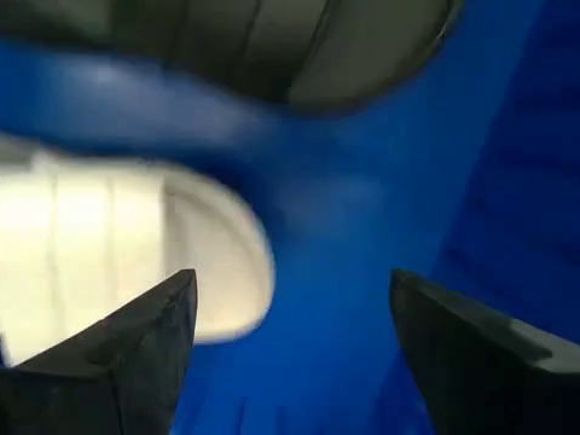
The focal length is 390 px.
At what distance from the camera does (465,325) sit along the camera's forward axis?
75 mm

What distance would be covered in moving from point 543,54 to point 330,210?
144 mm

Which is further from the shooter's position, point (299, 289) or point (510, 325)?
point (299, 289)

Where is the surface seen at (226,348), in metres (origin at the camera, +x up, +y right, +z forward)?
(-0.098, -0.048, 0.288)

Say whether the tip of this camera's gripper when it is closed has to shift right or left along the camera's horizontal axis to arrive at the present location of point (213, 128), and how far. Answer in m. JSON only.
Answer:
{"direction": "left", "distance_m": 0.051}

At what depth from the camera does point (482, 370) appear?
7.1cm

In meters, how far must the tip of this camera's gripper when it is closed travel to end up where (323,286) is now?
0.171

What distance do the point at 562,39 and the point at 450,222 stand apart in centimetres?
11.4

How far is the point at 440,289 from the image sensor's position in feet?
0.305

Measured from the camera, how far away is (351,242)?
26.8 cm

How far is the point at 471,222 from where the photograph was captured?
0.248 metres

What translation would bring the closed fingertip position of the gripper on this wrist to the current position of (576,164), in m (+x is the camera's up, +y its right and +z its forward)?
(0.043, 0.130, 0.080)

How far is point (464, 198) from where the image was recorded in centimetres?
25.7

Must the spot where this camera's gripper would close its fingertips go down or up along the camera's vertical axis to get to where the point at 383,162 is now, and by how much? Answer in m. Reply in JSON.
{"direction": "up", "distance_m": 0.054}

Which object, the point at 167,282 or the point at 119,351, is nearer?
the point at 119,351

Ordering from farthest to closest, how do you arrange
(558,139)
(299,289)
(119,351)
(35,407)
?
(299,289), (558,139), (119,351), (35,407)

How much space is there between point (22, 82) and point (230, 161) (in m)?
0.143

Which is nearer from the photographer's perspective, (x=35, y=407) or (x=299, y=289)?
(x=35, y=407)

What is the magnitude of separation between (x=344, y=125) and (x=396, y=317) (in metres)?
0.167

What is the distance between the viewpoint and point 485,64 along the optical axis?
237 mm

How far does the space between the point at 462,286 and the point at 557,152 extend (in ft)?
0.291

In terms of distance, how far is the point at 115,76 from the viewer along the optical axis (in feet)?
0.778

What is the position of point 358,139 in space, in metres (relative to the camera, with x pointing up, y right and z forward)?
(0.049, 0.042, 0.250)

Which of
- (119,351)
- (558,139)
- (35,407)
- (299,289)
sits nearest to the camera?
(35,407)

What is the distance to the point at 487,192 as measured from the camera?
0.241 m

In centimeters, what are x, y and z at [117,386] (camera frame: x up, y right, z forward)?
(-2.6, -2.6, 5.7)
